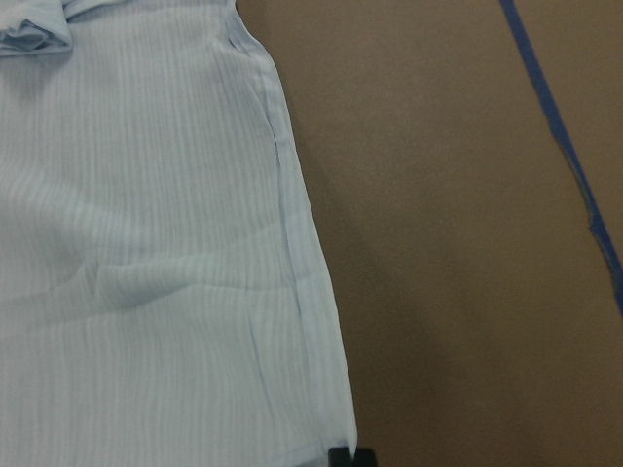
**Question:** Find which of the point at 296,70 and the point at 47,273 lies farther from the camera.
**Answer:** My answer is the point at 296,70.

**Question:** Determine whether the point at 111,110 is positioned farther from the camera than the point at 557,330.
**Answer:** Yes

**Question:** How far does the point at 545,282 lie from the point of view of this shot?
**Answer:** Around 247mm.

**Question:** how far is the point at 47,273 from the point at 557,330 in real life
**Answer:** roughly 287mm

